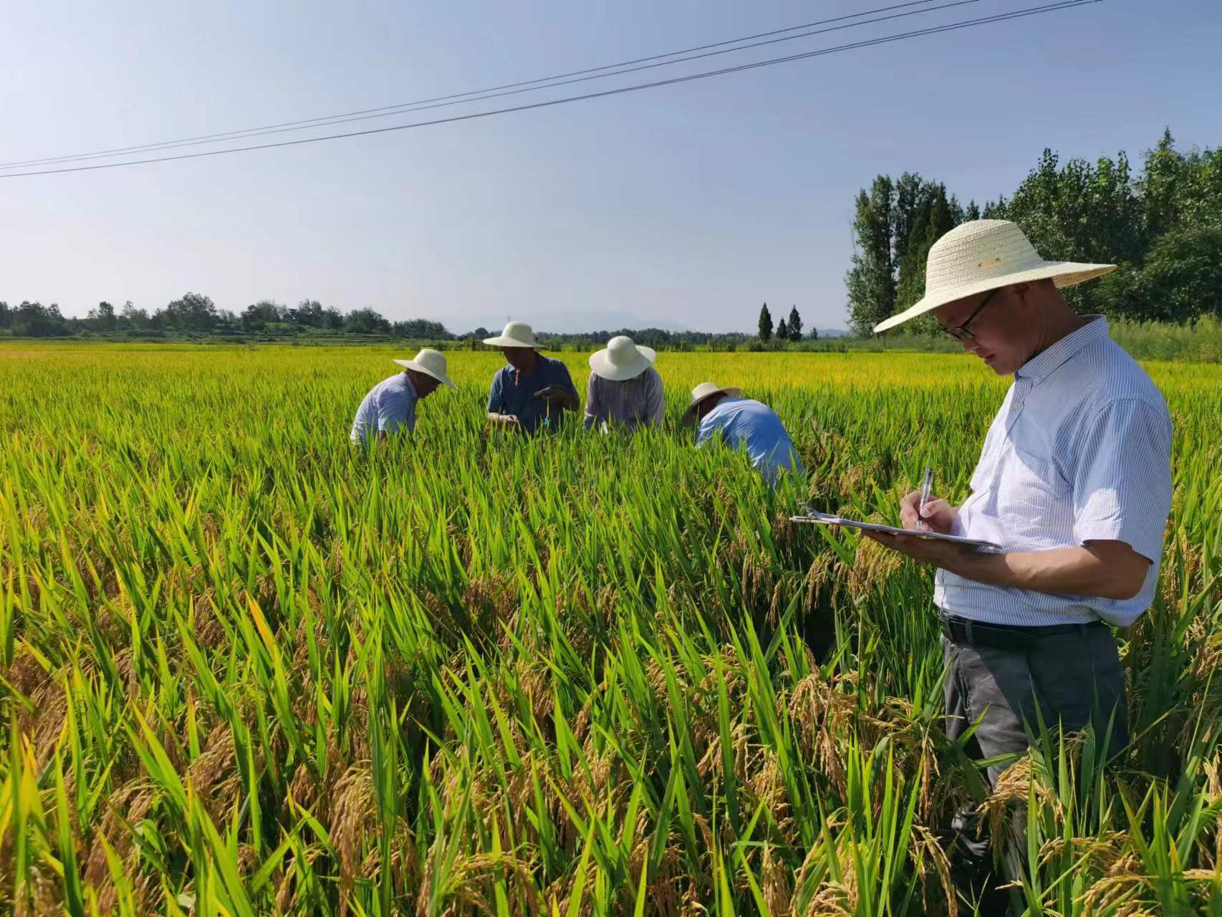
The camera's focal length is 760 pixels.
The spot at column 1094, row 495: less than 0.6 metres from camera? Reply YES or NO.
NO
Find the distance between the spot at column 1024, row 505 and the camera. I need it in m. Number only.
1.145
